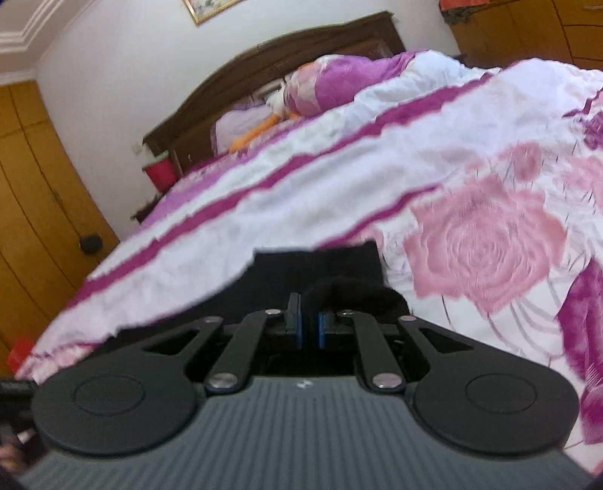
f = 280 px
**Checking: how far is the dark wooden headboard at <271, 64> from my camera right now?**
approximately 1.73 m

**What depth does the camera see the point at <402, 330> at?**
approximately 0.08 m

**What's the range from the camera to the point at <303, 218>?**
approximately 0.29 m

